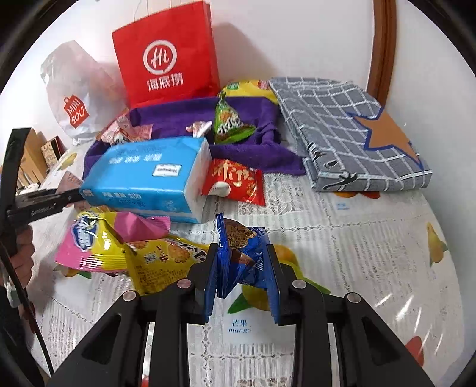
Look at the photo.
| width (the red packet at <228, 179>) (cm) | 4 |
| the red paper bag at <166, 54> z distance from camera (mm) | 270 |
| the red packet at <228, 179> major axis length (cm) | 7 |
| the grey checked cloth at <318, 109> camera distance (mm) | 314 |
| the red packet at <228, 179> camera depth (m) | 0.19 |
